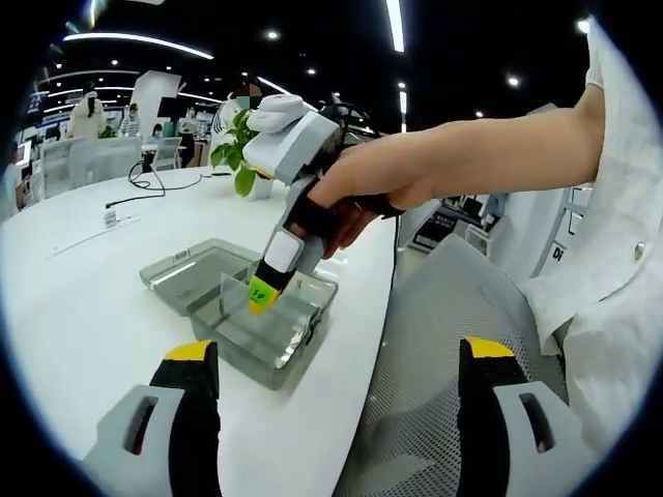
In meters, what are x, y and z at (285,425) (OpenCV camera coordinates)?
(-0.045, 0.159, 0.143)

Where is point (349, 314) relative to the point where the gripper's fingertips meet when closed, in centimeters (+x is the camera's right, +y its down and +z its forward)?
(1.6, 4.2, 20.2)

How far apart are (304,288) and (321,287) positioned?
30mm

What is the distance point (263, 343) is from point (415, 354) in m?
0.180

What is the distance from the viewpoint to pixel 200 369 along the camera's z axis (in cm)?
6.5

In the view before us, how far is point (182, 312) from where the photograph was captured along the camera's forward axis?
0.599 feet

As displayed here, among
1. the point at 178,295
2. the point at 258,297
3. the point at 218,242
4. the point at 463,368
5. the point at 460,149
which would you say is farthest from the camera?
the point at 218,242

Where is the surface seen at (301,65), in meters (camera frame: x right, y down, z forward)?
(-0.736, -3.896, 3.431)

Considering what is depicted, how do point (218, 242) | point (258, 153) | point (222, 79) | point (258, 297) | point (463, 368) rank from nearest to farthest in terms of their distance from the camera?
point (463, 368)
point (258, 153)
point (258, 297)
point (218, 242)
point (222, 79)

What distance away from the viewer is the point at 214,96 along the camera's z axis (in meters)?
3.999

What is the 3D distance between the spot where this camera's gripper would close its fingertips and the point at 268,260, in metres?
0.088

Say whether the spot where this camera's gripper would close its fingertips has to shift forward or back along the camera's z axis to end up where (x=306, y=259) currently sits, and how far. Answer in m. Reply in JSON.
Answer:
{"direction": "forward", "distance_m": 0.062}

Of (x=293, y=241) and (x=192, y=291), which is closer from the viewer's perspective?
(x=293, y=241)

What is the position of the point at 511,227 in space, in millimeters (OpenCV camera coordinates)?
(2000, -230, 1898)

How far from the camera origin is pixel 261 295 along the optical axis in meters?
0.180

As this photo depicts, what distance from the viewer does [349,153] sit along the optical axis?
150 mm

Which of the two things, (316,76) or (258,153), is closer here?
(258,153)

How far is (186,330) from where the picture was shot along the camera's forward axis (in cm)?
19.7

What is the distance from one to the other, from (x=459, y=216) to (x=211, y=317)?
3026 millimetres

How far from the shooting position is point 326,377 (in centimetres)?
20.6

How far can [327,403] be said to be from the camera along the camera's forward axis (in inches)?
6.94

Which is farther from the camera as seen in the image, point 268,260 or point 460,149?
point 268,260

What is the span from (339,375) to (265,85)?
5.936m

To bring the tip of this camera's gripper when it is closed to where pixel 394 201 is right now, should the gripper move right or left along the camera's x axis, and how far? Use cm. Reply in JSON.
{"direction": "right", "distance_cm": 4.5}

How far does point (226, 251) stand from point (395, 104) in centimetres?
546.9

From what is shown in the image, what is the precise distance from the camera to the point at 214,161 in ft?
1.922

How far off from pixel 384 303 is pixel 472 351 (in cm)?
28.7
